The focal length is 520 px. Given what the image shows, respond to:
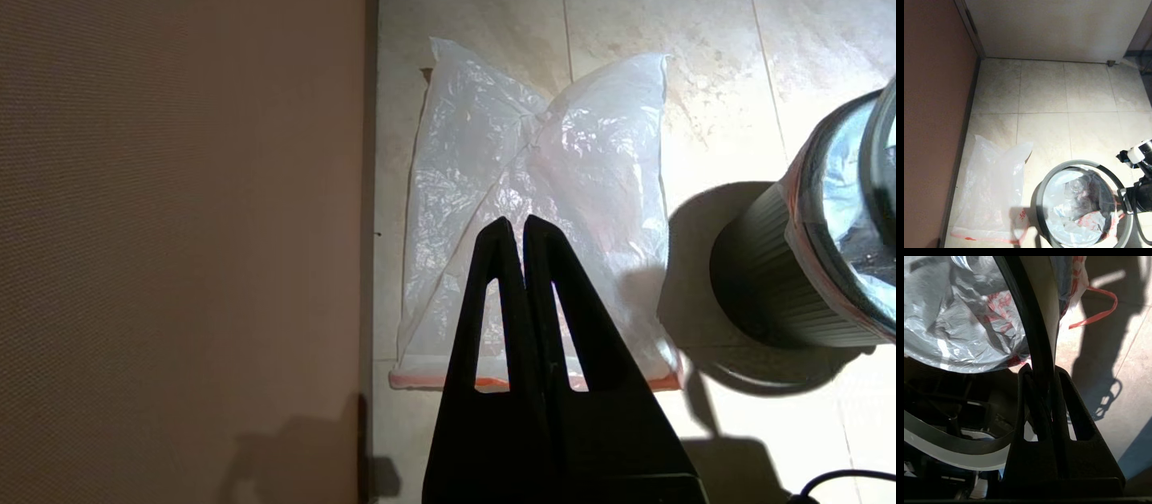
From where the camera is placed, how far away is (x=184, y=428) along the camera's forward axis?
0.30m

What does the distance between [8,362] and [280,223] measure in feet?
0.85

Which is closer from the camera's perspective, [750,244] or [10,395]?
[10,395]

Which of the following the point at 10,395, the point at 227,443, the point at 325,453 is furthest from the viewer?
the point at 325,453

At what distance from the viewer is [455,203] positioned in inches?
28.66

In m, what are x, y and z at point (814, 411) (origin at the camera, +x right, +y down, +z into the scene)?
(0.488, 0.212, 0.667)

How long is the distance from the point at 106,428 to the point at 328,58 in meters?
0.48

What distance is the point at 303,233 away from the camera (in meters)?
0.50

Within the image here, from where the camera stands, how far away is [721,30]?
0.87 meters

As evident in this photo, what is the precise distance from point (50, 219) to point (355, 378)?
45.0 centimetres

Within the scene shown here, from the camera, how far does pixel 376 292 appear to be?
29.62 inches

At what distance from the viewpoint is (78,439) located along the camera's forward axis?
0.739 feet

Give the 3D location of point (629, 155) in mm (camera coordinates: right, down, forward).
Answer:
(219, -117, 621)

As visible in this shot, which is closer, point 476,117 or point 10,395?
point 10,395

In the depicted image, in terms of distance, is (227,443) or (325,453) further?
(325,453)

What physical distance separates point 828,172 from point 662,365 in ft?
0.82

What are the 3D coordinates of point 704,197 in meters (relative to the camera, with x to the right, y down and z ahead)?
(0.392, -0.084, 0.776)

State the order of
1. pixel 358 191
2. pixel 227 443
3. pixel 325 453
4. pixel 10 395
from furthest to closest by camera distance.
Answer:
pixel 358 191 > pixel 325 453 > pixel 227 443 > pixel 10 395

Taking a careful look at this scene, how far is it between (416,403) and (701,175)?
1.789 ft

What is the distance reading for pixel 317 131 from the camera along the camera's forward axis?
55.8 centimetres

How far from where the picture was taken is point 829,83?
82.8cm

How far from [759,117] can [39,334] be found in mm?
928

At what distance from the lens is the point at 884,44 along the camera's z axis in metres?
0.85
